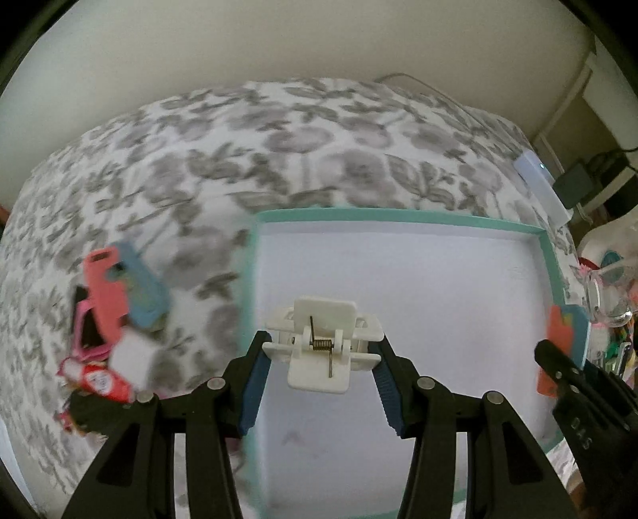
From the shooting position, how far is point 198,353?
166 mm

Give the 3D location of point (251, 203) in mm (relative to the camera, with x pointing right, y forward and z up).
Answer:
(-57, 197, 60)

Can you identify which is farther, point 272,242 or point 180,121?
point 180,121

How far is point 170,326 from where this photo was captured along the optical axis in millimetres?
172

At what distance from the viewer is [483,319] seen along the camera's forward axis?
174mm

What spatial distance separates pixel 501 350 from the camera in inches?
6.50

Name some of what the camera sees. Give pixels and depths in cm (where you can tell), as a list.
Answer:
- red tube (104, 381)
- white charger (134, 355): 13.8 cm
- white plastic spring clip (321, 345): 9.1 cm

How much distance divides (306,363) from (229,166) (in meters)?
0.212

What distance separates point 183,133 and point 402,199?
27.7 cm

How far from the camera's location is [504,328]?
0.562 feet

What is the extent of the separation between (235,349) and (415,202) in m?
0.201

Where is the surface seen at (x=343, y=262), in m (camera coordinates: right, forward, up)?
(0.020, 0.187, 0.009)

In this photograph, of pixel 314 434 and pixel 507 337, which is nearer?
pixel 314 434

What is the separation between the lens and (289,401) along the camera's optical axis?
155 millimetres

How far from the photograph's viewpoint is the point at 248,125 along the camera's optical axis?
0.791 feet

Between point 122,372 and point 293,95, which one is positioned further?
point 293,95

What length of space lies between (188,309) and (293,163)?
0.163 metres

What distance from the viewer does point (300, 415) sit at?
6.00 inches
